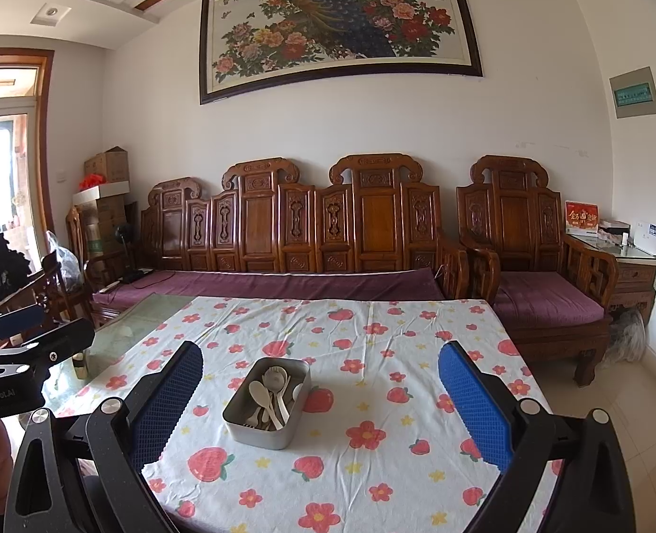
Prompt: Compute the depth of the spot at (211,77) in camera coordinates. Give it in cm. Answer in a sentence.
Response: The estimated depth of the spot at (211,77) from the camera is 155.2 cm.

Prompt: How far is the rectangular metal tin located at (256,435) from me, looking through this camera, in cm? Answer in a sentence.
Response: The distance between the lens and the rectangular metal tin located at (256,435) is 41.5 cm.

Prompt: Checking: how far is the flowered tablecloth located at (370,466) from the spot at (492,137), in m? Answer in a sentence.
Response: Between the flowered tablecloth located at (370,466) and the spot at (492,137), the distance is 1.682 m.

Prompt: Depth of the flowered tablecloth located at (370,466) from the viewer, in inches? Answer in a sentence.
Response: In this image, the depth of the flowered tablecloth located at (370,466) is roughly 15.1 in.

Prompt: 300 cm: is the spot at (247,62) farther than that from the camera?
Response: no

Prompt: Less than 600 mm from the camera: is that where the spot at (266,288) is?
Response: no

